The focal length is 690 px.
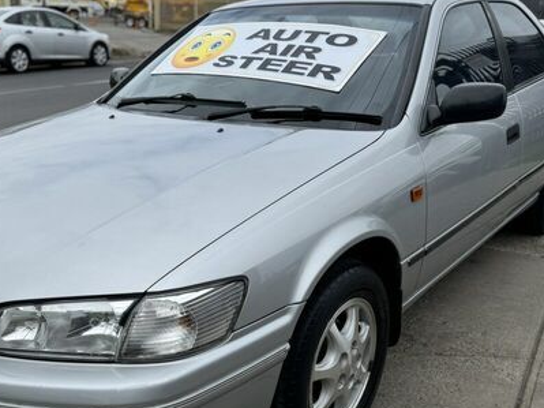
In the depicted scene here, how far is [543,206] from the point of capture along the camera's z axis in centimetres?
468

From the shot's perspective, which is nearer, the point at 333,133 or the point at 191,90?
the point at 333,133

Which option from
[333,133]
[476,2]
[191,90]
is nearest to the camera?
[333,133]

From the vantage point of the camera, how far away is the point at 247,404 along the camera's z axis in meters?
1.92

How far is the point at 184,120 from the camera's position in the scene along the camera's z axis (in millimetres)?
2853

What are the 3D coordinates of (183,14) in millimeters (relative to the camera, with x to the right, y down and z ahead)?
(-3994, -8473, 31413)

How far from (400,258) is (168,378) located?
117 centimetres

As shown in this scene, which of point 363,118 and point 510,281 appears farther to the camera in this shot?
point 510,281

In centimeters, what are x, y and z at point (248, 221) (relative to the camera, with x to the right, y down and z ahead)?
(-7, 5, 197)

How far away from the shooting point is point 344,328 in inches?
92.9

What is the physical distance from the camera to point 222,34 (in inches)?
133

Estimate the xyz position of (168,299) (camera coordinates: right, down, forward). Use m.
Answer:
(-0.27, 0.24, 1.74)

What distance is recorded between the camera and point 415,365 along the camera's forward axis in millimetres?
3079

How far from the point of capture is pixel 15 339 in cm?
175

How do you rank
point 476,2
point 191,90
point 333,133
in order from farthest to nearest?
point 476,2 > point 191,90 > point 333,133

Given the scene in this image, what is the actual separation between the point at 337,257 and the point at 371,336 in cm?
50

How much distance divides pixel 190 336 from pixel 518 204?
2810 millimetres

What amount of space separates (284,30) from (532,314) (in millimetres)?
1927

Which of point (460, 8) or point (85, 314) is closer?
point (85, 314)

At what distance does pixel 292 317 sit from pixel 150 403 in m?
0.51

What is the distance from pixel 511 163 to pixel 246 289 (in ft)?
7.31

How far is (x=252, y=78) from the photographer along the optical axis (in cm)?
300

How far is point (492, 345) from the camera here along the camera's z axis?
3265 millimetres
